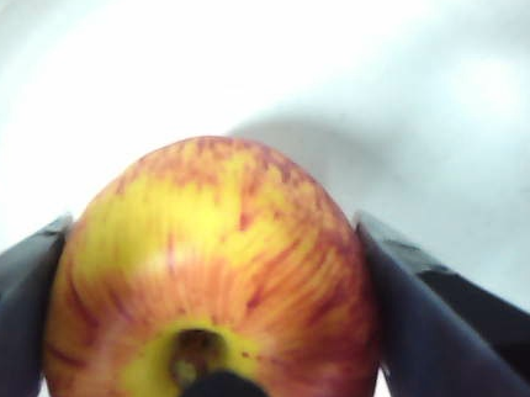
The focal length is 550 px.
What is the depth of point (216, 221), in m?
0.093
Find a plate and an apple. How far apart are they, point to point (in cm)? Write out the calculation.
Plate: pixel (326, 17), depth ~ 16.1 cm
Apple: pixel (213, 258), depth ~ 9.0 cm
Difference across the image ~ 6.2 cm
Depth difference = 16.1 - 9.0 = 7.1 cm
Total distance = sqrt(difference across the image**2 + depth difference**2) = sqrt(6.2**2 + 7.1**2) = 9.4 cm
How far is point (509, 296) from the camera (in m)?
0.144
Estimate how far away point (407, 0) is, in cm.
14.9
